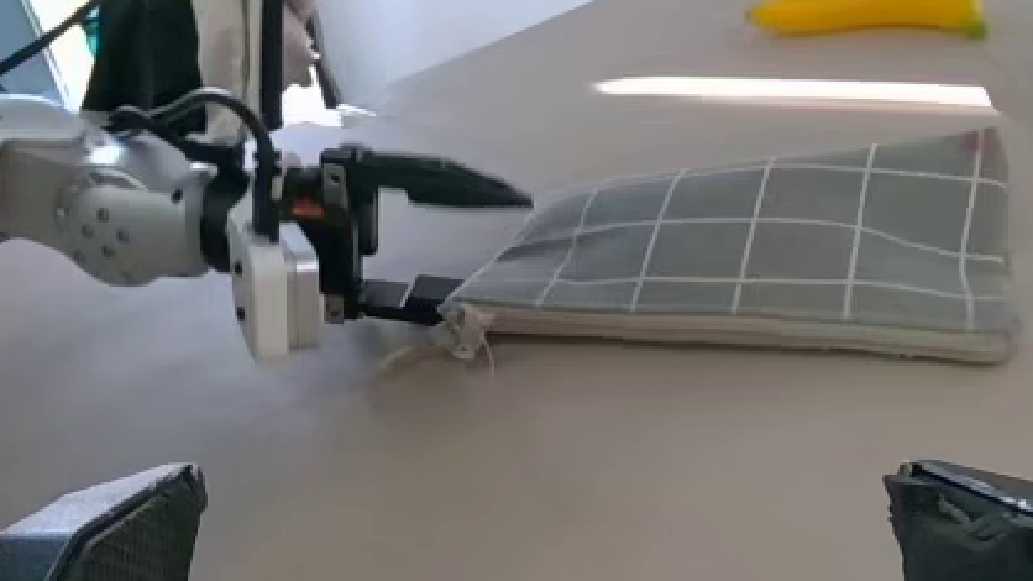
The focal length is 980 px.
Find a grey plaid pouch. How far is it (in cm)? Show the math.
Position in the image: (863, 250)
Edge pixels: (510, 245), (1007, 245)
Span in the image = 1007 - 510 = 497 px
Physical span ≈ 20.4 cm
Distance = focal length * physical span / span in the image = 980 * 20.4 / 497 = 40.2 cm
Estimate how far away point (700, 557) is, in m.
0.280
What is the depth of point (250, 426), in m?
0.403
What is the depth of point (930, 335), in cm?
33.4
